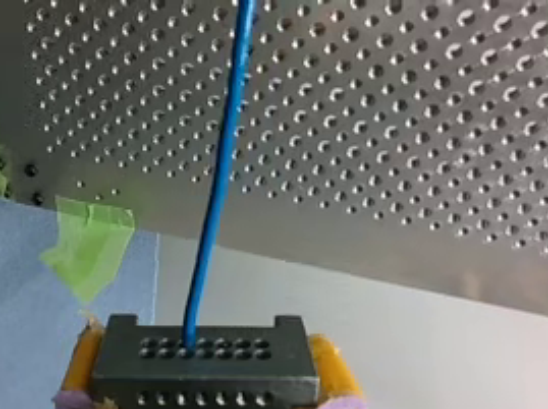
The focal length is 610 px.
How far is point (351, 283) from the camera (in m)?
0.699
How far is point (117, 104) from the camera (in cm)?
44.6
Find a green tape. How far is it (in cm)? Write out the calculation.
Location: (94, 226)
Opposite edges: (74, 293), (97, 204)
Size in pixels = √((97 - 74)² + (293 - 204)²) = 92 px
Real size ≈ 8.1 cm
Distance from the camera = focal length · real size / size in pixels = 610 · 8.1 / 92 = 53.7 cm
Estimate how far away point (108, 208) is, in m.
0.523
